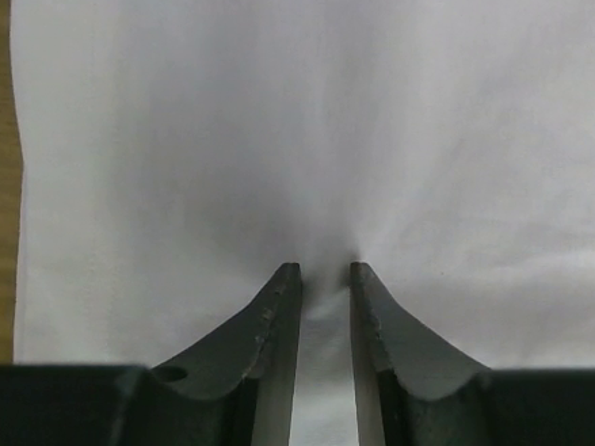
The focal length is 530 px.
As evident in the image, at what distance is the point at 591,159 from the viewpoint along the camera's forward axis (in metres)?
0.145

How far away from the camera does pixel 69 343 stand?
157 mm

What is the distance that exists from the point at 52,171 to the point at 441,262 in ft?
0.364

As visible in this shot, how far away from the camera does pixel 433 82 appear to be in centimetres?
13.8

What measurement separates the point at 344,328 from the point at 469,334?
0.125ft

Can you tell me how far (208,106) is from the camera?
14.2 centimetres

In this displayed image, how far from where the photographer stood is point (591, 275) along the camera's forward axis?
0.506ft

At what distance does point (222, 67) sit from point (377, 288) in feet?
0.231

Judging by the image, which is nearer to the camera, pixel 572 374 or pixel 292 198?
pixel 572 374

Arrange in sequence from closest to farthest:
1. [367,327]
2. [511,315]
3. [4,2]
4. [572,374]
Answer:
1. [572,374]
2. [367,327]
3. [4,2]
4. [511,315]

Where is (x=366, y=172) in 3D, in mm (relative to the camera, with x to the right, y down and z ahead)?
(19, -14, 143)

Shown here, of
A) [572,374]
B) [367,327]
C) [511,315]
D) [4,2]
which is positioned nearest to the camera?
[572,374]

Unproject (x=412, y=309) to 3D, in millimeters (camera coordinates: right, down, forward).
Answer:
(34, 25, 154)

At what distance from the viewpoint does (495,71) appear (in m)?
0.138

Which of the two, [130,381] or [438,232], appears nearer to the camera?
[130,381]

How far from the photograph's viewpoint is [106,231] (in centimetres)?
15.0

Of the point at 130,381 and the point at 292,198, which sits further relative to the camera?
the point at 292,198

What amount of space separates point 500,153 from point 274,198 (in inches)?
2.54

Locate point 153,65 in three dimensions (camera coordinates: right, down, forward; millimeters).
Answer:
(-38, -42, 140)

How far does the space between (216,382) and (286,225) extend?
8.0 cm

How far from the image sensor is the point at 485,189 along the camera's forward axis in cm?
14.6

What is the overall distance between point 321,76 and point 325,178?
27 millimetres

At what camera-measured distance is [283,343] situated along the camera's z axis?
90 mm
